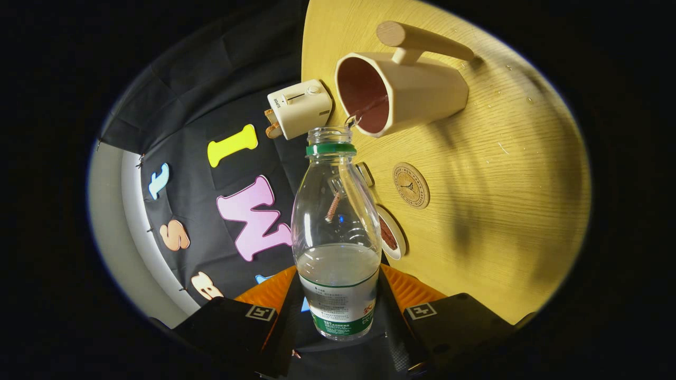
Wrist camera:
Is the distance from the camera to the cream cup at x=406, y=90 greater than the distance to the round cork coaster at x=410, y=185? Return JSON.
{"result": false}
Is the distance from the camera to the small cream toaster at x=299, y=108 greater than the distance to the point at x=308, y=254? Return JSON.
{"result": true}
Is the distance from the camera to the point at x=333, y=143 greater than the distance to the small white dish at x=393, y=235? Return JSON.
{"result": false}
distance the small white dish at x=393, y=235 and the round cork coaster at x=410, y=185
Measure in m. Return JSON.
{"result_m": 0.164}
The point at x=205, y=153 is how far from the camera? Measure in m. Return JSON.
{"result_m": 0.649}
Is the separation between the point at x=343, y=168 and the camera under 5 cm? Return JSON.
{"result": false}
